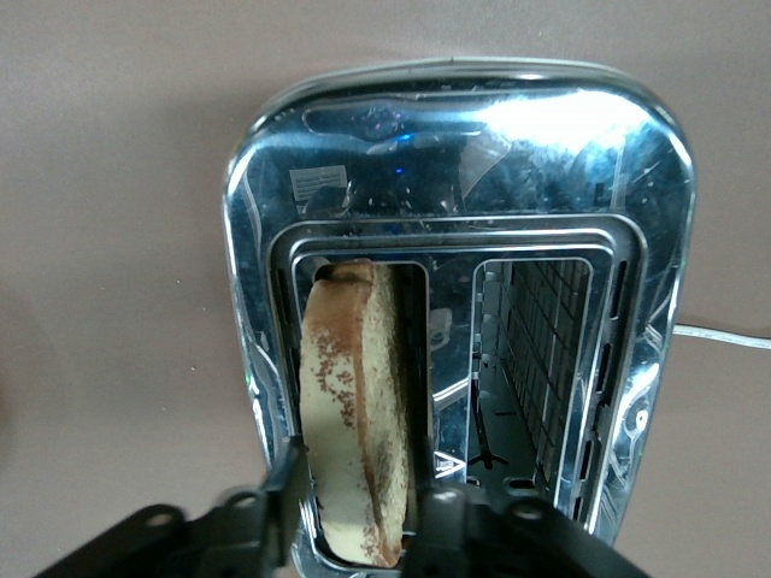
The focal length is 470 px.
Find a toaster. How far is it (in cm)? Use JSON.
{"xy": [523, 189], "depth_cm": 13.1}
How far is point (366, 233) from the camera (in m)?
0.14
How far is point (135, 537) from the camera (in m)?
0.10
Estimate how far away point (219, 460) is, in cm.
43.1
